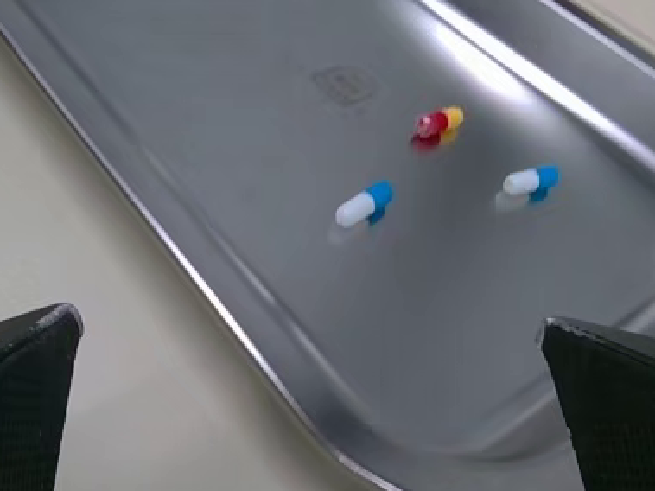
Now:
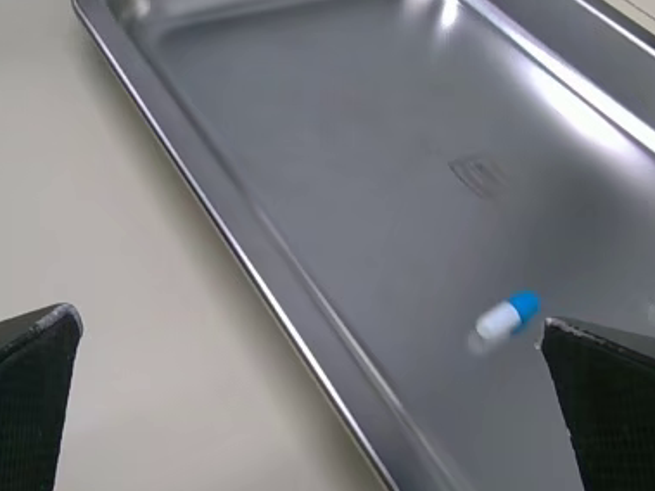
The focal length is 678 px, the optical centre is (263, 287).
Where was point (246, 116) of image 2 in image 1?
[110, 39]
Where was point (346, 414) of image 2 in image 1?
[205, 286]
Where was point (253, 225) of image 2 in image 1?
[112, 128]
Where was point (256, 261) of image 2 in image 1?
[116, 159]
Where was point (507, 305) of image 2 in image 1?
[364, 194]
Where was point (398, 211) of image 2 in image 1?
[261, 120]
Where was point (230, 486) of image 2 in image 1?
[102, 370]
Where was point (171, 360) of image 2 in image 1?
[40, 263]
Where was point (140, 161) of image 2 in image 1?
[3, 84]
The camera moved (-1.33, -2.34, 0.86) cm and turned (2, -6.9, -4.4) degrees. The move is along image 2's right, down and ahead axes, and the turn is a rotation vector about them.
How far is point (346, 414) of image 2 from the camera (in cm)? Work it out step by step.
Same point in image 1: (205, 286)
Lens distortion: small
Corrected for the turn = (205, 286) rotated by (-2, 6.9, 4.4) degrees = (286, 308)
Shift in y = 308 - 414 = -106 px
Pixels from centre = 308 - 287 = 21 px
Depth = (focal length * move down - pixels from centre * move ahead) / shift = (678 * (-2.34) - 21 * 0.86) / (-106) = (-1586.52 - 18.06) / (-106) = -1604.58 / (-106) = 15.1 cm
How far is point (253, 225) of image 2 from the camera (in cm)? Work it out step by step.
Same point in image 1: (112, 128)
Lens distortion: small
Corrected for the turn = (112, 128) rotated by (-2, 6.9, 4.4) degrees = (208, 148)
Shift in y = 148 - 225 = -77 px
Pixels from centre = 148 - 287 = -139 px
Depth = (focal length * move down - pixels from centre * move ahead) / shift = (678 * (-2.34) - (-139) * 0.86) / (-77) = (-1586.52 - (-119.54)) / (-77) = -1466.98 / (-77) = 19.1 cm
